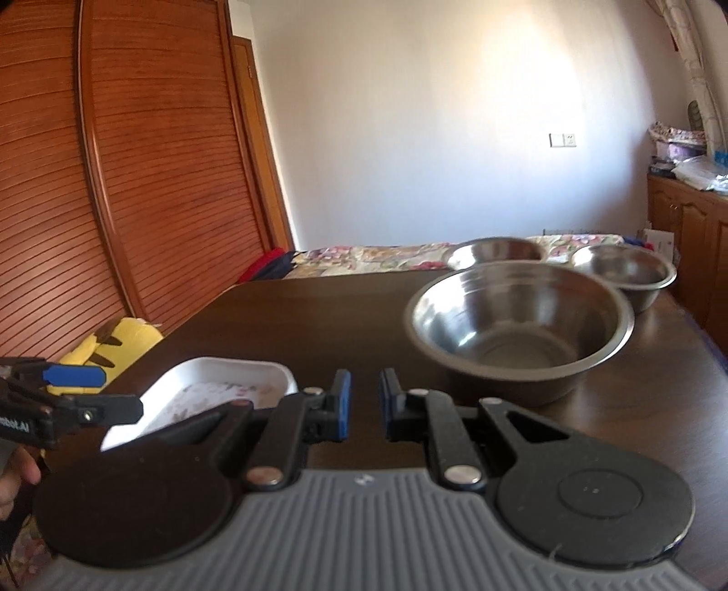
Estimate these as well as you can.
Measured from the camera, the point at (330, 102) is 76.4 in away.
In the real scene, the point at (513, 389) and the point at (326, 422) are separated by 5.2 in, point to point.
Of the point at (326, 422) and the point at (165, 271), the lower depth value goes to the point at (326, 422).
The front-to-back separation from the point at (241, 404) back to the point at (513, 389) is 3.6 in.
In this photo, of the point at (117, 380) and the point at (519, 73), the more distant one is the point at (519, 73).
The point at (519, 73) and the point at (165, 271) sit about 79.8 in from each other.
